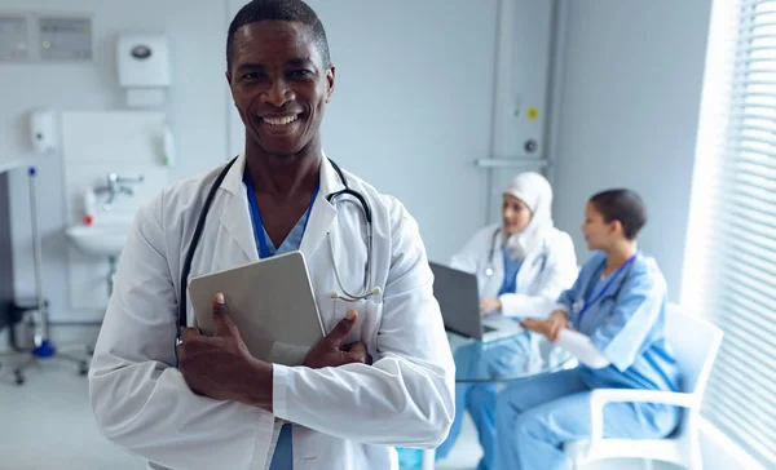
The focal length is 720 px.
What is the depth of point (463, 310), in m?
2.33
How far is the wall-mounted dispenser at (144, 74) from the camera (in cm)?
378.7
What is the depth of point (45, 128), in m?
3.81
